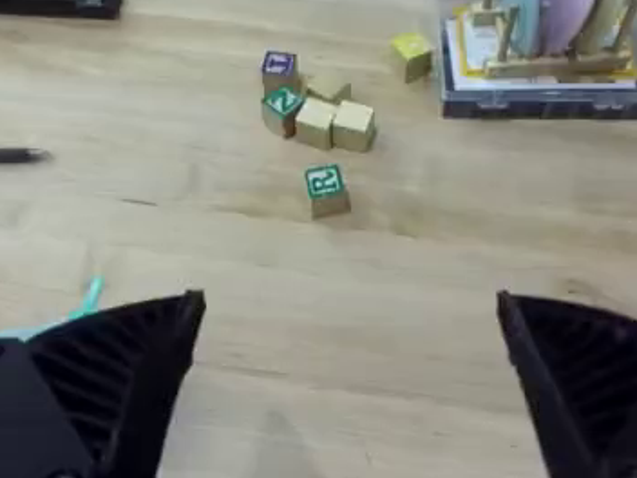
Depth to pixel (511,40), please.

around 575 millimeters

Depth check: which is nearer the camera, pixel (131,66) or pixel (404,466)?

pixel (404,466)

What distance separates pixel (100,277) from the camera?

around 534 millimeters

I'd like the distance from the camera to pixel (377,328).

around 501 millimeters

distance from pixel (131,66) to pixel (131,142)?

around 97 millimeters

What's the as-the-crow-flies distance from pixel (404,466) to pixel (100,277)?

around 277 millimeters

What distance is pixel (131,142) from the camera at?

around 607 millimeters

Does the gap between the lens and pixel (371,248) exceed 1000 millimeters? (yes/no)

no

